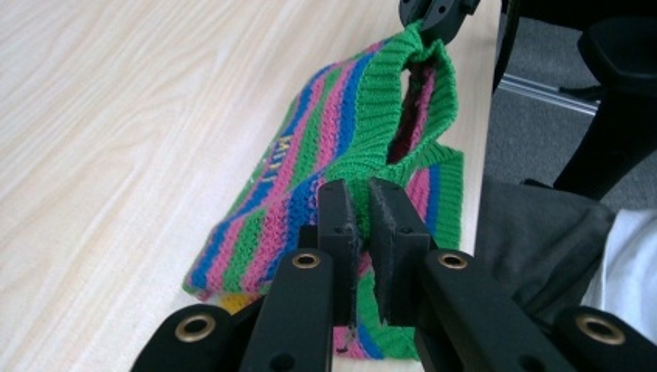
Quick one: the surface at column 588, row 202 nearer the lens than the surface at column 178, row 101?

Nope.

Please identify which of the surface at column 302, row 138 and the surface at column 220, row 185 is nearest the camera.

The surface at column 302, row 138.

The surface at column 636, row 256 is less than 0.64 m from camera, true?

Yep.

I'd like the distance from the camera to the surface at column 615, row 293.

0.259 m.

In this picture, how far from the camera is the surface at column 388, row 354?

0.175 m.

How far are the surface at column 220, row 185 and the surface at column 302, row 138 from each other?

0.081 m.

